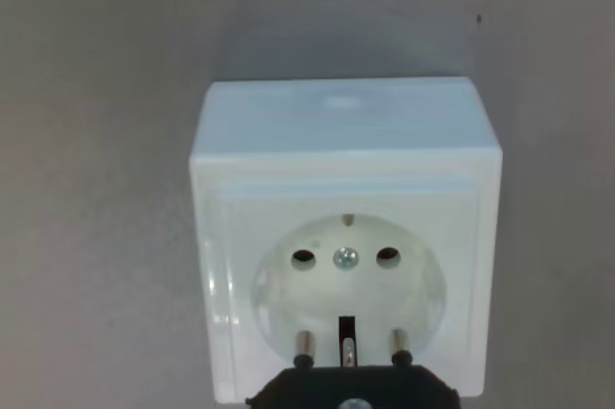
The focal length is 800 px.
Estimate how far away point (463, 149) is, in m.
0.15
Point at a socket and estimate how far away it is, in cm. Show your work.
Position in the image: (347, 191)
Edges: (200, 242), (494, 236)
Size in the image = √((494 - 200)² + (242 - 236)²) = 294 px
Real size ≈ 5.9 cm
Depth = focal length × real size / size in the image = 800 × 5.9 / 294 = 16.1 cm
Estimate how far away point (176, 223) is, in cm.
20.9
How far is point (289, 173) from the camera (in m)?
0.15
